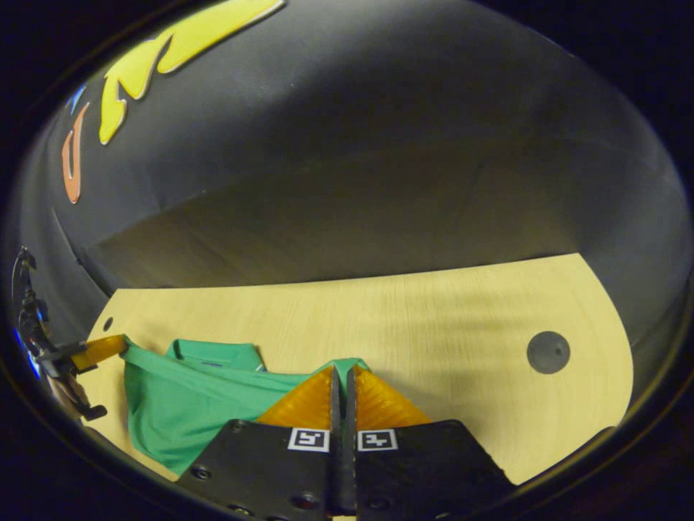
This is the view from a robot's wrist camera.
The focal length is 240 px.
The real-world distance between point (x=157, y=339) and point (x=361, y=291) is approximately 35.2 cm.
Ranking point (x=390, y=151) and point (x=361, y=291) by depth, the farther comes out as point (x=361, y=291).
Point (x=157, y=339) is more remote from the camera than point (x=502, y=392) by 13.3 cm.
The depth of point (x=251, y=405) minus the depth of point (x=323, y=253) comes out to -8.0 cm.
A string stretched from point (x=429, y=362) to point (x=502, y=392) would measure 8.1 cm.
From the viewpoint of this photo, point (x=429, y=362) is 18.1 cm away.
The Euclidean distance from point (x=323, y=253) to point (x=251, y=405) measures 19.5 cm.
